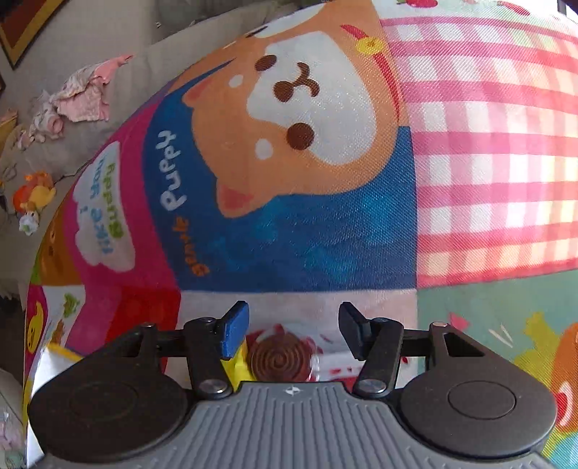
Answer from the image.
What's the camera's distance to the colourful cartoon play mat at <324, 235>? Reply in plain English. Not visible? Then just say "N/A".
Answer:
Around 172 millimetres.
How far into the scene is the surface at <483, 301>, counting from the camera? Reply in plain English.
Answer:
Looks like 153 millimetres.
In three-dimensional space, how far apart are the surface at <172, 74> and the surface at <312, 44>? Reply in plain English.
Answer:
Looks like 748 millimetres.
